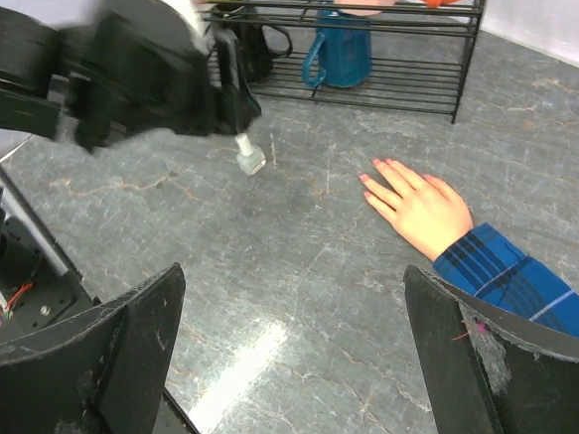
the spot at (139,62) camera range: 272 mm
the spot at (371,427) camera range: 382 mm
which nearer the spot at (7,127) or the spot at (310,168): The spot at (7,127)
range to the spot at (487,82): 572 mm
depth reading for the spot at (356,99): 596 mm
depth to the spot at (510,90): 557 mm
